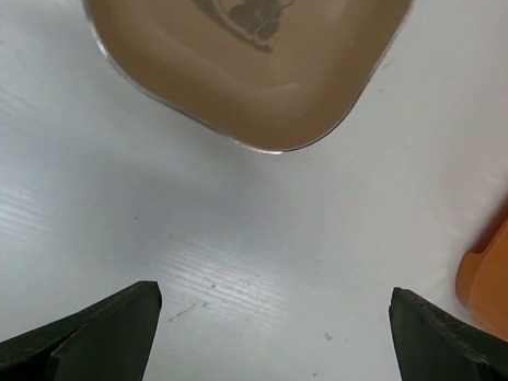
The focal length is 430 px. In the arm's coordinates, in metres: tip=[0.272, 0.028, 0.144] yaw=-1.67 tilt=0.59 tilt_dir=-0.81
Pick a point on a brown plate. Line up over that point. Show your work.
Brown plate: at (268, 60)
Spot straight below the gripper: (193, 187)
Error right in the image ≈ 0.046 m
Error up in the image ≈ 0.069 m
Image right, in the arm's axes = (cos(yaw), sin(yaw)) = (cos(-1.67), sin(-1.67)) = (-0.099, -0.995)
Image up, in the arm's axes = (-sin(yaw), cos(yaw)) = (0.995, -0.099)
Move = error right × image right + error up × image up = 0.046 × (-0.099, -0.995) + 0.069 × (0.995, -0.099) = (0.064, -0.053) m
Target = tip + move = (0.272, 0.028) + (0.064, -0.053) = (0.336, -0.025) m
Distance to move = √(0.064² + (-0.053)²) = 0.083 m
Lined up already (within 0.02 m)? 0.083 ≥ 0.02, so no
